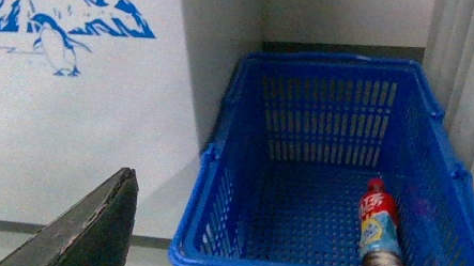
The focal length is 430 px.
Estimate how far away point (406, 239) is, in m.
0.696
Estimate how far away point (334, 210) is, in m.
0.795
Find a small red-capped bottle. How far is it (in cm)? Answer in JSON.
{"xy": [378, 227], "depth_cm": 70.0}
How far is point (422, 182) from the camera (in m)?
0.629
